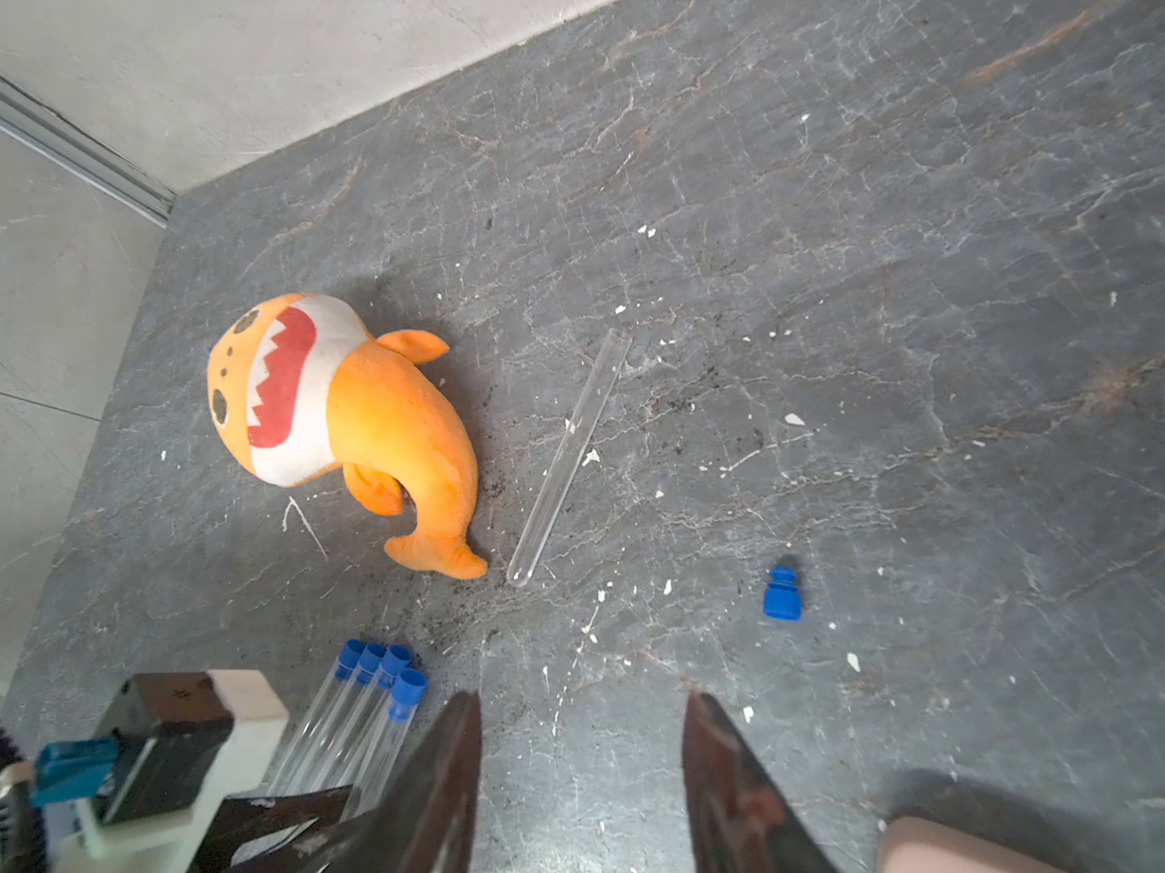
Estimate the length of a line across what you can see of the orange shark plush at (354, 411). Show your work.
Actual span ≈ 18.5 cm
Opposite edges: (227, 332), (476, 486)
Span in the image = sqrt((476 - 227)^2 + (486 - 332)^2) = 293 px
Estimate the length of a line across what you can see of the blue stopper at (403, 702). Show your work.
Actual span ≈ 3.1 cm
Opposite edges: (396, 722), (416, 671)
Span in the image = sqrt((416 - 396)^2 + (722 - 671)^2) = 55 px
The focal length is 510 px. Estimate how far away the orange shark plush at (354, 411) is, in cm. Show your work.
Distance = focal length * actual span / span in the image = 510 * 18.5 / 293 = 32.2 cm
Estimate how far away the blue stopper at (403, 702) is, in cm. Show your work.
Distance = focal length * actual span / span in the image = 510 * 3.1 / 55 = 28.7 cm
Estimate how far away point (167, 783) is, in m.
0.16
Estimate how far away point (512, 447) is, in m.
0.32
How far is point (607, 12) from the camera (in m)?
0.40
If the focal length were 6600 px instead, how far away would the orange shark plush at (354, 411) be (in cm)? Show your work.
Distance = focal length * actual span / span in the image = 6600 * 18.5 / 293 = 416.7 cm
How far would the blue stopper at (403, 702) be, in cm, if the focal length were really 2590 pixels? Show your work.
Distance = focal length * actual span / span in the image = 2590 * 3.1 / 55 = 146.0 cm
